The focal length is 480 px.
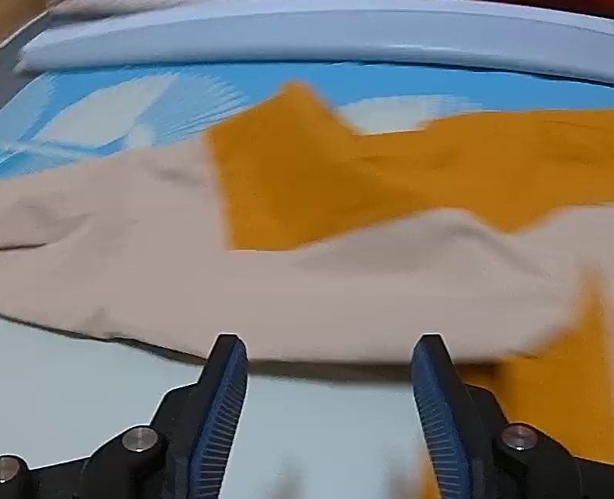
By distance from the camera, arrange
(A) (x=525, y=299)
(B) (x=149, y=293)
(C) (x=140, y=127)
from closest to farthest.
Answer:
(A) (x=525, y=299) < (B) (x=149, y=293) < (C) (x=140, y=127)

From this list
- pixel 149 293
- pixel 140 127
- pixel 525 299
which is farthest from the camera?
pixel 140 127

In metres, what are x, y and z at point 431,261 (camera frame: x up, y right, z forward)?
(-0.007, 0.070, 0.263)

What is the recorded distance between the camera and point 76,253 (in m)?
0.329

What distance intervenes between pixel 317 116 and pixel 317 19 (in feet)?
0.819

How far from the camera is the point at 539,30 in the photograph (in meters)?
0.462

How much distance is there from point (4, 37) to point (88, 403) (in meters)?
0.779

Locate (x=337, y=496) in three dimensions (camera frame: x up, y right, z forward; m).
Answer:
(-0.123, 0.014, 0.215)

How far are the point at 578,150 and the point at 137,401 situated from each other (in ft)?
1.226

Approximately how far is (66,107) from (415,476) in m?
0.533

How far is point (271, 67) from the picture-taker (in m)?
0.509

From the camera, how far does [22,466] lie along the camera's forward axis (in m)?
0.067

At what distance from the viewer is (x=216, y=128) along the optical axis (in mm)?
382

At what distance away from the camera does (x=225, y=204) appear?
351 mm

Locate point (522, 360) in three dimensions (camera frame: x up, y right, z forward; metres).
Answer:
(-0.056, 0.106, 0.216)

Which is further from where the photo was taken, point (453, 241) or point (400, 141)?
point (400, 141)

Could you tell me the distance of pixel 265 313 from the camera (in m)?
0.273

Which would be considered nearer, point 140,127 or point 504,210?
point 504,210

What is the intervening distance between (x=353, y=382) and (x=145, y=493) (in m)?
0.198

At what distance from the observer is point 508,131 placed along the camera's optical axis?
36.9 centimetres

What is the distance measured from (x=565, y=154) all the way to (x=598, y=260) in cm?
12.4

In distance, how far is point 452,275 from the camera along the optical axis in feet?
0.832
